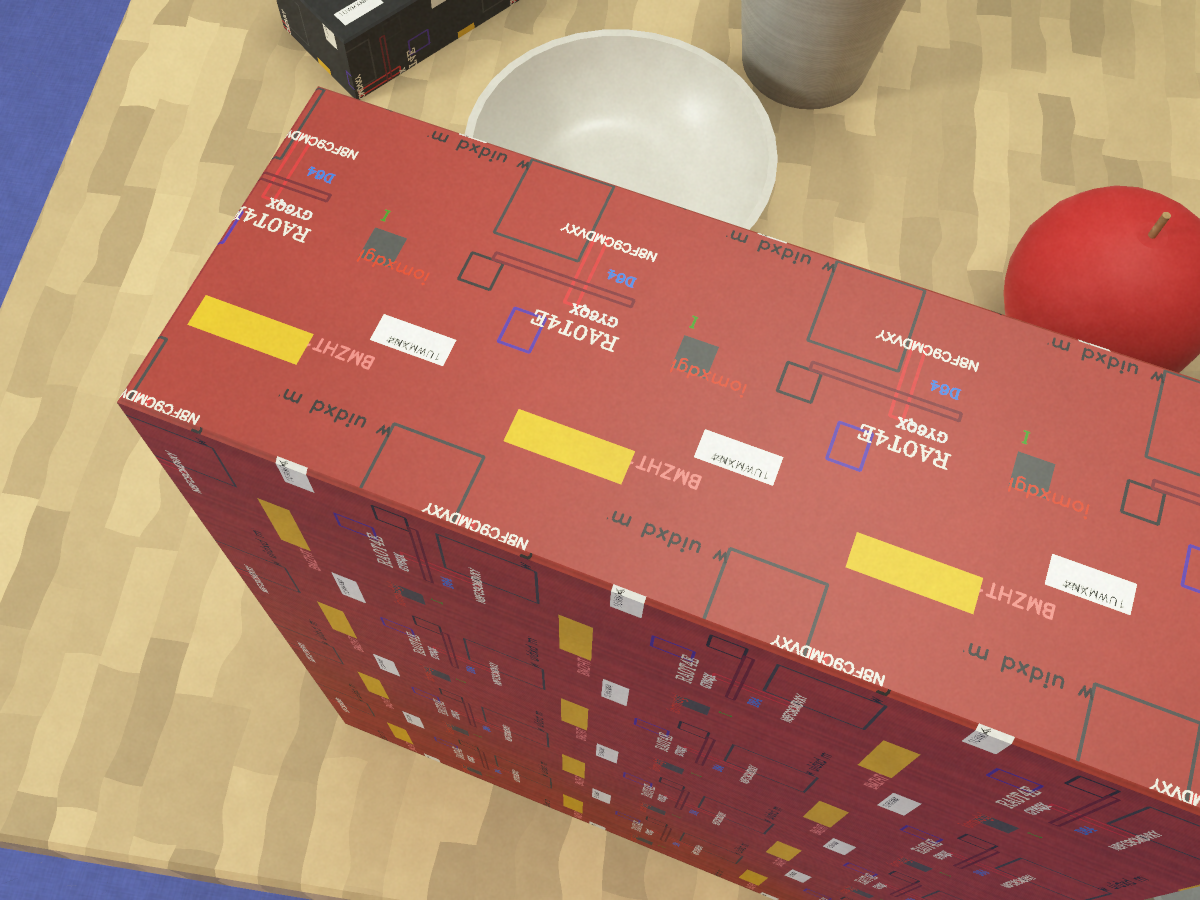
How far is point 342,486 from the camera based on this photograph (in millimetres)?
178

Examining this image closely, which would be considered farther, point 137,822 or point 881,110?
point 881,110

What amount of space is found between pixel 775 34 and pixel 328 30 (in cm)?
16.0

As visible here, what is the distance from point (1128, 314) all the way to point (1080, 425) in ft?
0.701

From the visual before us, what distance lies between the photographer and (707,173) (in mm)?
452

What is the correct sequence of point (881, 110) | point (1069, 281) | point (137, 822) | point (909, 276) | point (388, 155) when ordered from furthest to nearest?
point (881, 110) → point (909, 276) → point (1069, 281) → point (137, 822) → point (388, 155)

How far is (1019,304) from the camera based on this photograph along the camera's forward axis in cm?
39.8

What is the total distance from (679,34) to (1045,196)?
0.153 metres

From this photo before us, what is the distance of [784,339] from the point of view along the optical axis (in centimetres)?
18.9

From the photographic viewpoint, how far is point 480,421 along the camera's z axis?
0.182 meters

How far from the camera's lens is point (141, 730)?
0.368 meters

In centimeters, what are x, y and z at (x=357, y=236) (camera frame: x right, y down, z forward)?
(-3.8, -3.3, 19.5)

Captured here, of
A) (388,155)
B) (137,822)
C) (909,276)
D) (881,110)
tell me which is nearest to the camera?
(388,155)

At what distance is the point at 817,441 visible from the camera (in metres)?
0.182

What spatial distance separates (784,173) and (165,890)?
0.938 m

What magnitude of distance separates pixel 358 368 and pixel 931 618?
0.090 m

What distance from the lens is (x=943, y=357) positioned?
0.188 metres

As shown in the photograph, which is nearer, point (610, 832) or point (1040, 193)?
point (610, 832)

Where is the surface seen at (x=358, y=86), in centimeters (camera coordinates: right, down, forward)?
(-9.0, -13.5, 46.4)

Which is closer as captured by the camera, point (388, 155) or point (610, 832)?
point (388, 155)

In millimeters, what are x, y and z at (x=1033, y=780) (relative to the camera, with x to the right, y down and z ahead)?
(61, 46, 174)

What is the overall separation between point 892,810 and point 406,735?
0.167 meters

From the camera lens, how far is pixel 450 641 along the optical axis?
23.2 centimetres
